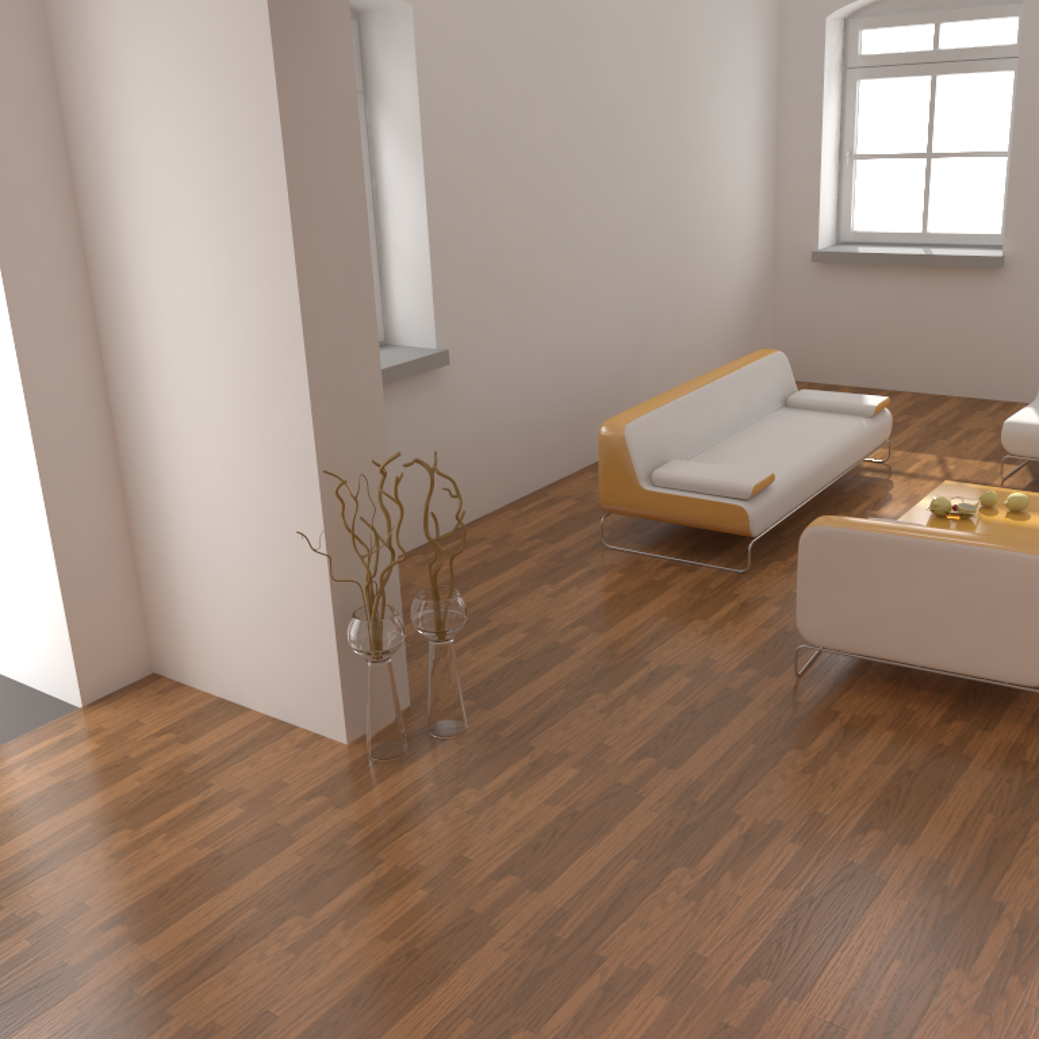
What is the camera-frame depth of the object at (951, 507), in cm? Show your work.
Edges: (929, 505), (978, 509)
Real size across the line of sight ≈ 23.9 cm
Size in pixels = √((978 − 929)² + (509 − 505)²) = 49 px
Focal length ≈ 1200 px
Distance = focal length × real size ÷ size in pixels = 1200 × 23.9 ÷ 49 = 585.3 cm
